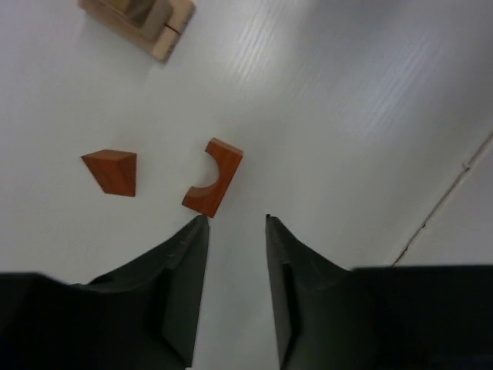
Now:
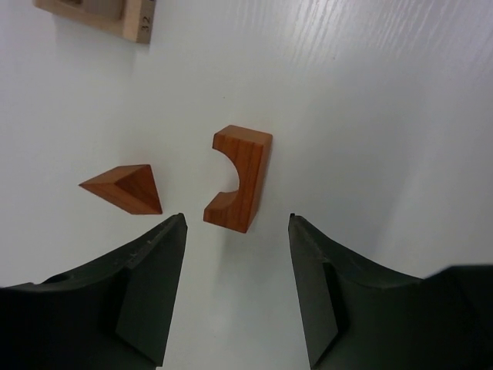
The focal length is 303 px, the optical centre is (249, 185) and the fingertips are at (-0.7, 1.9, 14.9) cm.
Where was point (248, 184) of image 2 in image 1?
[224, 182]
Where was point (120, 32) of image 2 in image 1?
[150, 50]
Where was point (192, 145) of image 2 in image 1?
[179, 146]
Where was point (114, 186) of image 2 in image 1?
[114, 165]
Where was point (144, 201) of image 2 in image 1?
[127, 183]
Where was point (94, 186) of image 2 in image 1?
[94, 161]
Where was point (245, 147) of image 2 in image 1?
[230, 155]
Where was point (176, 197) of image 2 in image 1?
[150, 185]
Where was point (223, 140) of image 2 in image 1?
[215, 147]
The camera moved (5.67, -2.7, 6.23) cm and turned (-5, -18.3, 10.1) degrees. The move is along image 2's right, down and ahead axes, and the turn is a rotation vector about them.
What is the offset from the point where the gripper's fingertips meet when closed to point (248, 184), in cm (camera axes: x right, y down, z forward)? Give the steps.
Match in image 1: (224, 182)
Lens distortion: small
Corrected for the turn = (224, 182) rotated by (5, 18.3, -10.1) degrees = (319, 151)
Parallax in x = 319 - 248 = 71 px
Pixels from centre = 319 - 249 = 70 px
Depth = (focal length * move right - pixels from centre * move ahead) / parallax = (303 * 5.67 - 70 * 6.23) / 71 = (1718.01 - 436.1) / 71 = 1281.91 / 71 = 18.1 cm
Right of the camera = (x - centre x) * depth / focal length = (248 - 249) * 18.1 / 303 = -0.1 cm
Down from the camera = (y - centre y) * depth / focal length = (184 - 185) * 18.1 / 303 = -0.1 cm
From the fingertips = (right, down, depth) - fingertips = (-0.1, -0.1, 18.1) - (-0.7, 1.9, 14.9) = (0.6, -2.0, 3.2) cm
Between the fingers? no
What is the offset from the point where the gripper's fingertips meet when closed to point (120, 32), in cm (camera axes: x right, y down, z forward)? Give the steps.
Match in image 1: (150, 50)
Lens distortion: small
Corrected for the turn = (150, 50) rotated by (5, 18.3, -10.1) degrees = (224, 38)
Parallax in x = 224 - 120 = 104 px
Pixels from centre = 224 - 249 = -25 px
Depth = (focal length * move right - pixels from centre * move ahead) / parallax = (303 * 5.67 - (-25) * 6.23) / 104 = (1718.01 - (-155.75)) / 104 = 1873.76 / 104 = 18.0 cm
Right of the camera = (x - centre x) * depth / focal length = (120 - 249) * 18.0 / 303 = -7.7 cm
Down from the camera = (y - centre y) * depth / focal length = (32 - 185) * 18.0 / 303 = -9.1 cm
From the fingertips = (right, down, depth) - fingertips = (-7.7, -9.1, 18.0) - (-0.7, 1.9, 14.9) = (-7.0, -11.0, 3.1) cm
Between the fingers? no
